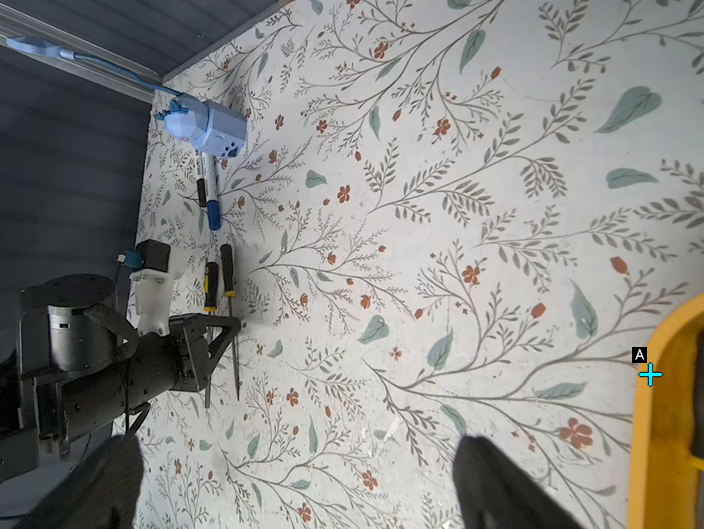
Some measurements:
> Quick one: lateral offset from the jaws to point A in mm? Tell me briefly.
Estimate: 149 mm right.
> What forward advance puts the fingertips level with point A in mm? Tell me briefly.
Roughly 62 mm ahead of the tips.
